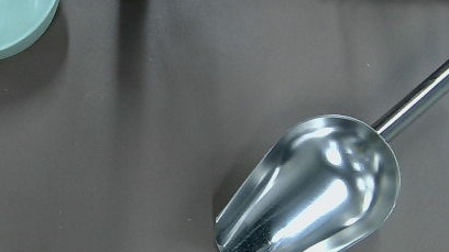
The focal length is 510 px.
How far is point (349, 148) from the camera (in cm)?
39.5
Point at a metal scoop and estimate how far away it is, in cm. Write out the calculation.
Pixel: (310, 198)
Edge pixels: (324, 116), (385, 218)
Apparent span = sqrt((385 - 324)^2 + (218 - 116)^2) = 119 px
Actual span: about 8.9 cm
Depth = focal length * actual span / apparent span = 510 * 8.9 / 119 = 38.1 cm
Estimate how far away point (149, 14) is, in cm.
45.1
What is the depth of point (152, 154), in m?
0.427
